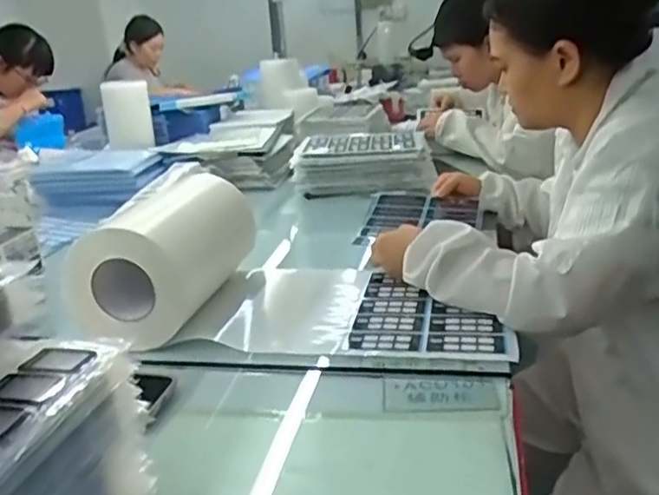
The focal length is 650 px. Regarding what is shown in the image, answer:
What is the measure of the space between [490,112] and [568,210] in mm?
1196

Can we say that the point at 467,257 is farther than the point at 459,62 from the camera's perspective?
No

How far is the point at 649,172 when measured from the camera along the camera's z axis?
76.8 centimetres

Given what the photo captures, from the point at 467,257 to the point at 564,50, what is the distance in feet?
1.061

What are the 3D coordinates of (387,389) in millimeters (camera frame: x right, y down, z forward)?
(60, 148, 683)

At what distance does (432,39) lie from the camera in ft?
6.046

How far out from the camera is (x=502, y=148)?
1.551 metres

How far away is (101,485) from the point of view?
1.666 feet

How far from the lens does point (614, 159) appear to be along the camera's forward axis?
841 mm

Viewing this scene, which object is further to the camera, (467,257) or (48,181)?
(48,181)

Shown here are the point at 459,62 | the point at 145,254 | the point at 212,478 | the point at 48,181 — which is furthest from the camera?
the point at 459,62

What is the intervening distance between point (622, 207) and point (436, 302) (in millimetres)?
249

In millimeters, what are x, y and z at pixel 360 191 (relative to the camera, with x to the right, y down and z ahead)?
(69, -126, 1474)

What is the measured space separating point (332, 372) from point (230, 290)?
14.83 inches

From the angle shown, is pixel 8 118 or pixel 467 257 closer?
pixel 467 257

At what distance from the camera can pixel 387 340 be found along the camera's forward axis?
2.534 feet

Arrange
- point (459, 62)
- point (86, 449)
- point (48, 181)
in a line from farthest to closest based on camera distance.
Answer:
point (459, 62)
point (48, 181)
point (86, 449)

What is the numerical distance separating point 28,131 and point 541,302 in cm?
239.6

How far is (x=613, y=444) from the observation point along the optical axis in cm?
85.8

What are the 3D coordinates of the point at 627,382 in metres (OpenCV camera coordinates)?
(0.397, 0.180, 0.871)

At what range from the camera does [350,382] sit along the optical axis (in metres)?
0.704

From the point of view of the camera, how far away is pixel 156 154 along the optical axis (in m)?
1.594

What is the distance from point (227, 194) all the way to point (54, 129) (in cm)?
201.3
